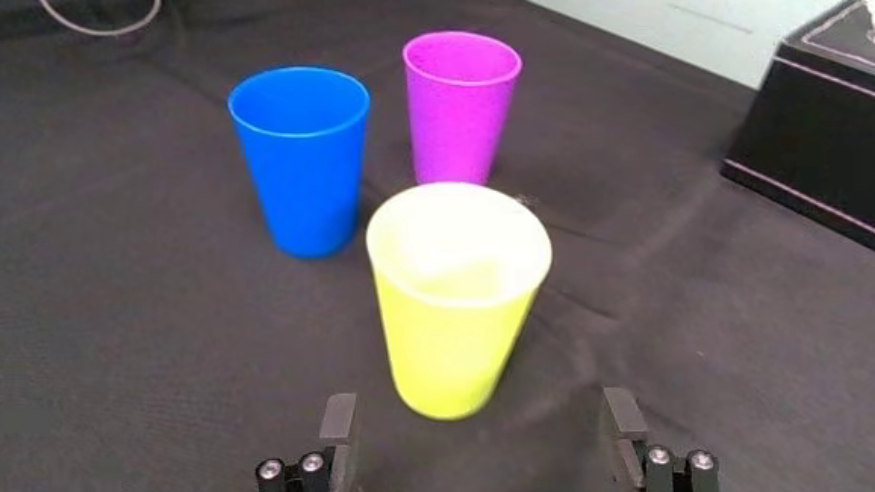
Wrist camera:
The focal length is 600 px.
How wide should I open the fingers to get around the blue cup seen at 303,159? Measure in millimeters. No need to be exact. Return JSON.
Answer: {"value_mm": 56}
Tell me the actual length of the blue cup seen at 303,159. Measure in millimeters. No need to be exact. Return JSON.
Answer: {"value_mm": 93}
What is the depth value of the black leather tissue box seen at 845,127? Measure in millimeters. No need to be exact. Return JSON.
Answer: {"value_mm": 332}
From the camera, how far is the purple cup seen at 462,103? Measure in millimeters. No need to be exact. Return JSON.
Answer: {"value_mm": 305}
